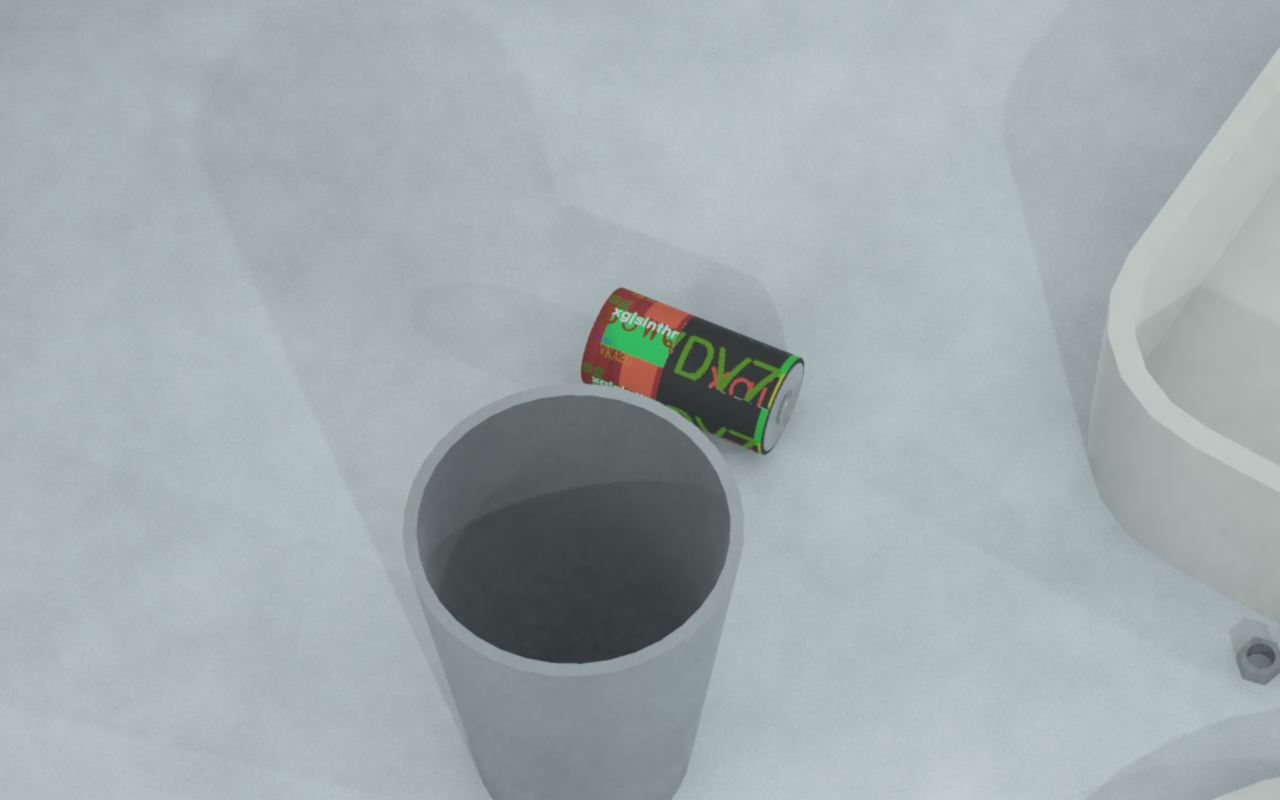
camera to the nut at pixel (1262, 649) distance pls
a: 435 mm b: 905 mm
b
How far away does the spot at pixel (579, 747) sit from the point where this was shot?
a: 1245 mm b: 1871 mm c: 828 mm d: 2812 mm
c
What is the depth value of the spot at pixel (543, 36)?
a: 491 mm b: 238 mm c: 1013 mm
c
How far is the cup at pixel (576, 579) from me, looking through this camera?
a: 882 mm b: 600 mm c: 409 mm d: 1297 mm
a
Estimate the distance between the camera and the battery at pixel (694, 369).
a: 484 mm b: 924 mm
b
